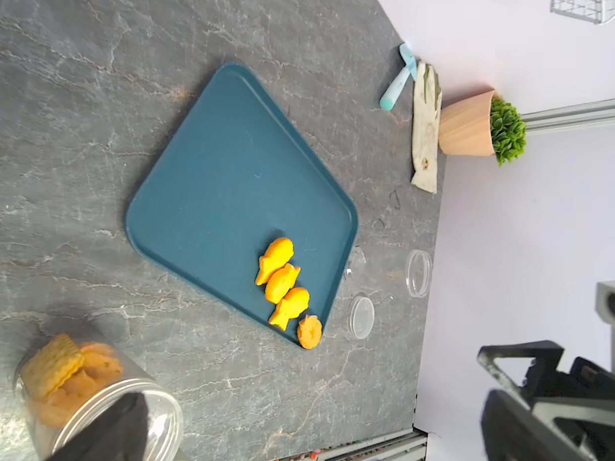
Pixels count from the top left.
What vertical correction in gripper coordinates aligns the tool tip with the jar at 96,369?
Down by 102 millimeters.
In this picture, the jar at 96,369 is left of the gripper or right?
Left.
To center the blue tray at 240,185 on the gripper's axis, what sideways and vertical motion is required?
Left by 73 millimeters, then down by 50 millimeters.
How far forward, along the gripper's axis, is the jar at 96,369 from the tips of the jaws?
101 millimeters.
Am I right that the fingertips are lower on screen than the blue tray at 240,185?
Yes.
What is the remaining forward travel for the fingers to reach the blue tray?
290 millimeters.
